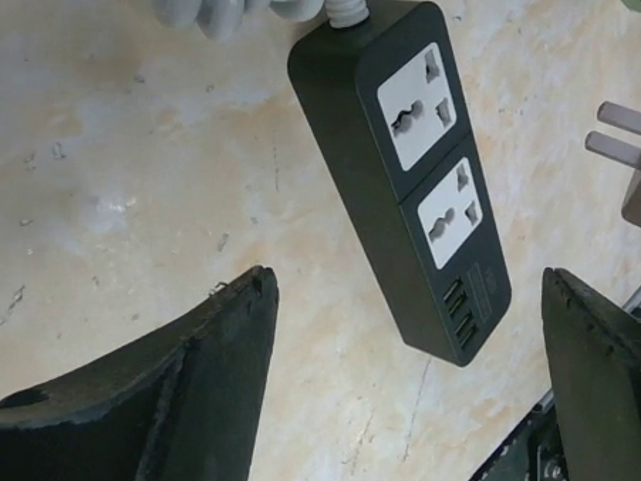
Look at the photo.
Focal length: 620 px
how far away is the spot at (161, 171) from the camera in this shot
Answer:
It's about 7 in away.
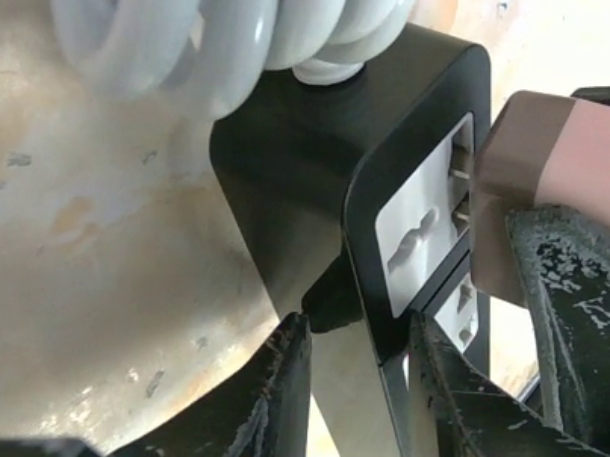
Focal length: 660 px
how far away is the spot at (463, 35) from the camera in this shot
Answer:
It's about 7 in away.
